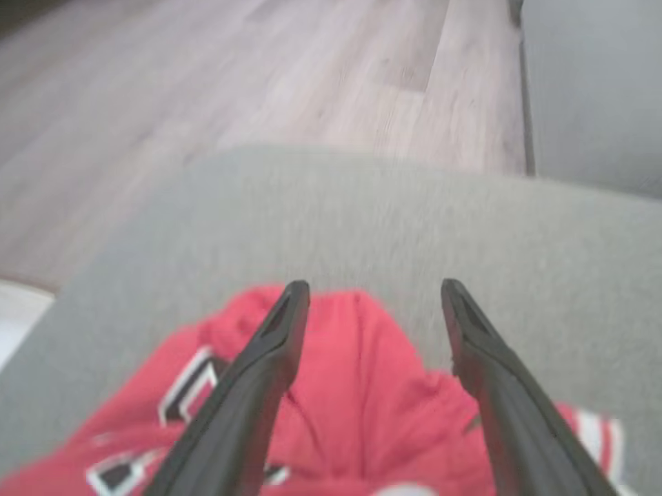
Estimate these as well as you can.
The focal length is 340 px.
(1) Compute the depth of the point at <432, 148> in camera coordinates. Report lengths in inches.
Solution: 33.9 in.
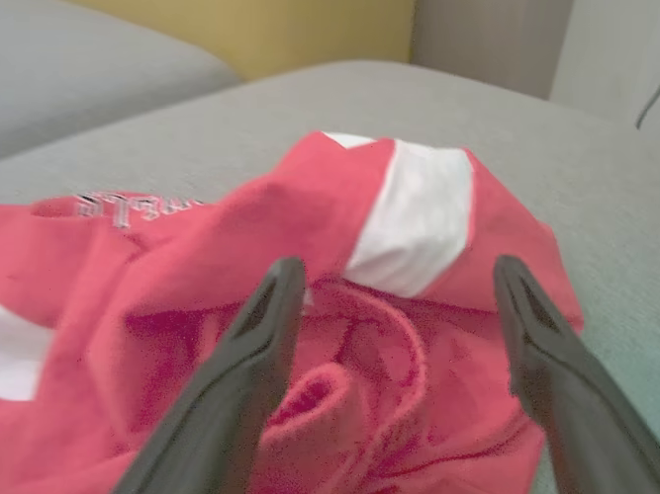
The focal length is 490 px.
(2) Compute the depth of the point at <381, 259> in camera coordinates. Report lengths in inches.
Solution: 6.0 in.
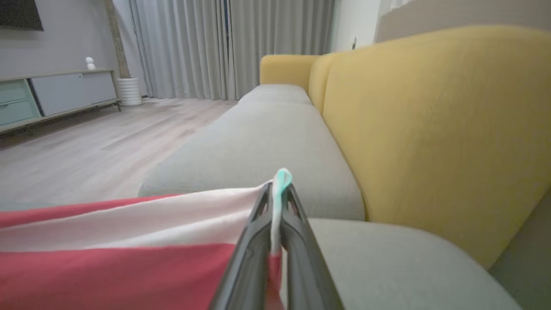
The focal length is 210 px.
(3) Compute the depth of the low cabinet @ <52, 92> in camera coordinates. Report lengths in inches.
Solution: 70.4 in.
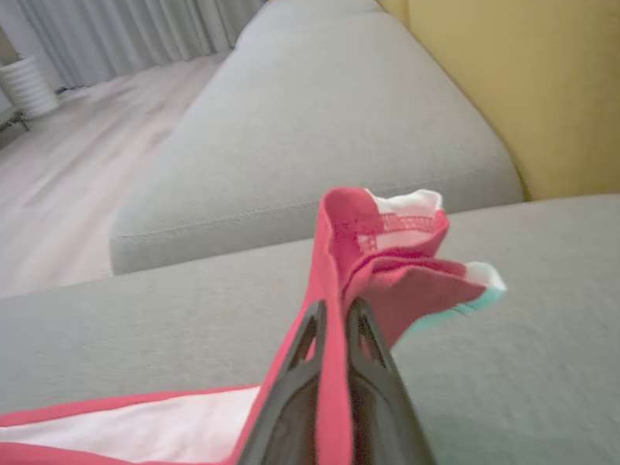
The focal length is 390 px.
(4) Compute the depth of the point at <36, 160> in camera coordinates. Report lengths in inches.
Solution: 84.5 in.
